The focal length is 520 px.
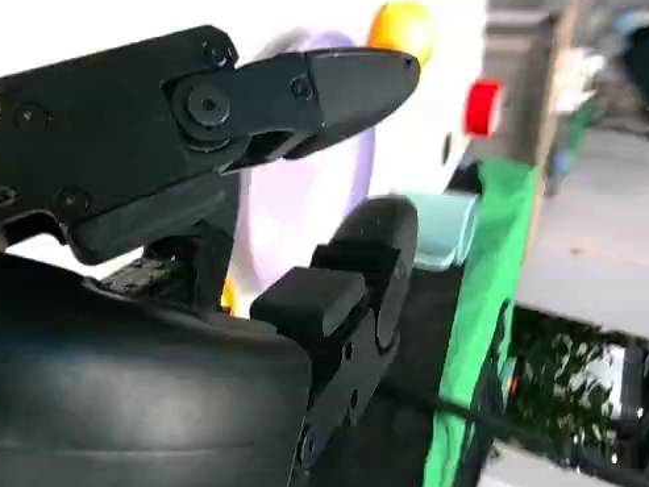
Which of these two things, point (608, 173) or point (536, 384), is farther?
point (536, 384)

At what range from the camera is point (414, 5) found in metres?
0.445

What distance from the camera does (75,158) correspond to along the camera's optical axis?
0.220 feet

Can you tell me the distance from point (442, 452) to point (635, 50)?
82.51 inches

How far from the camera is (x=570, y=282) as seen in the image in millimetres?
2458

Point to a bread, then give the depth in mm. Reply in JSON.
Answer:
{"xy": [400, 29], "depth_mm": 439}

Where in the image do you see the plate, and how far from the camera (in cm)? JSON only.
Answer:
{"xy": [338, 171], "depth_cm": 44.2}

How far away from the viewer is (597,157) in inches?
107.61

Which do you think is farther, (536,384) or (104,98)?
(536,384)

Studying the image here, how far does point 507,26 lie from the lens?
215.9cm

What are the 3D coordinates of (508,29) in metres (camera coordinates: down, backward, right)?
(-0.896, -2.150, 0.768)

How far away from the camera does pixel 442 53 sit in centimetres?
66.1

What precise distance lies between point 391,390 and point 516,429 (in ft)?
0.631

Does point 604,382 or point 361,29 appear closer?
point 361,29

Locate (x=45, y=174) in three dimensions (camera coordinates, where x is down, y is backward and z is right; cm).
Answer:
(-0.9, -6.5, -3.6)

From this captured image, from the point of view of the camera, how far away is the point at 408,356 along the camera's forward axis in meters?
0.876

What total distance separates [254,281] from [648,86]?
7.555 ft

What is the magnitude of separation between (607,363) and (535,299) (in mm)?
1609

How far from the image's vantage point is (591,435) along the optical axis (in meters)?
3.715
